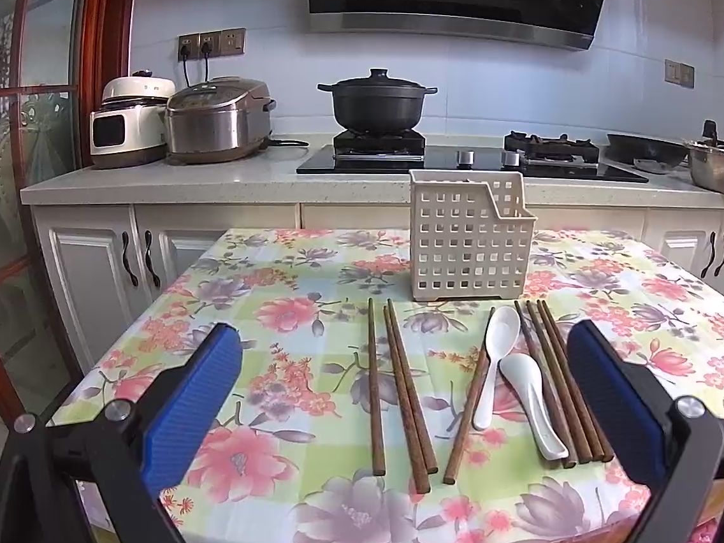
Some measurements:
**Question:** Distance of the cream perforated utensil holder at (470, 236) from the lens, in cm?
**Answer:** Close to 44.9 cm.

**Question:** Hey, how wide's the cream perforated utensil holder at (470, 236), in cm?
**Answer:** Something like 14.6 cm.

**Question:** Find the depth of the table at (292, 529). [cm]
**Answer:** The camera is 17.7 cm from the table at (292, 529).

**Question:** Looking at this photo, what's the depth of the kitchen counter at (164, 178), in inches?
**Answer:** 28.5 in or so.

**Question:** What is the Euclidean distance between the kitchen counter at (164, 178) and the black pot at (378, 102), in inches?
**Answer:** approx 20.0 in

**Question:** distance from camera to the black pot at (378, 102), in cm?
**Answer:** That's 87.6 cm.

